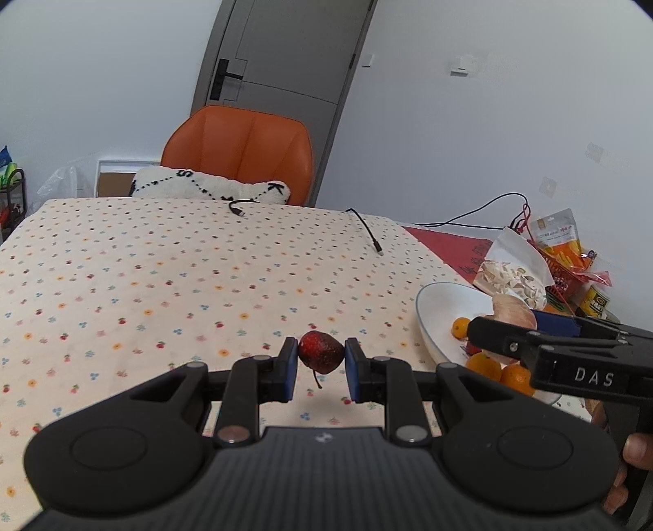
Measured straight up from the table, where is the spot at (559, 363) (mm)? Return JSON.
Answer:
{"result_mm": 131}
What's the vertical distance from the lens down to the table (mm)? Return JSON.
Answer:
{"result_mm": 181}
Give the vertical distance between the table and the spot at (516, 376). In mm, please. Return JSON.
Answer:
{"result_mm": 38}
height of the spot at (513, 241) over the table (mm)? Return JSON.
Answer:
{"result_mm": 106}
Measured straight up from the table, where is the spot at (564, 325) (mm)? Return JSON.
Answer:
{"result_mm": 117}
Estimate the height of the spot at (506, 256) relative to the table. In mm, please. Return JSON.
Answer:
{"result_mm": 74}
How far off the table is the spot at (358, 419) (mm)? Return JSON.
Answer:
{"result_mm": 0}
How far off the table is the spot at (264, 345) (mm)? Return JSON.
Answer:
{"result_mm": 0}
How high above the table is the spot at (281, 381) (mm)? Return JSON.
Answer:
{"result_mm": 99}
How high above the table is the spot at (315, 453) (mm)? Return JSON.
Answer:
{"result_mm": 125}
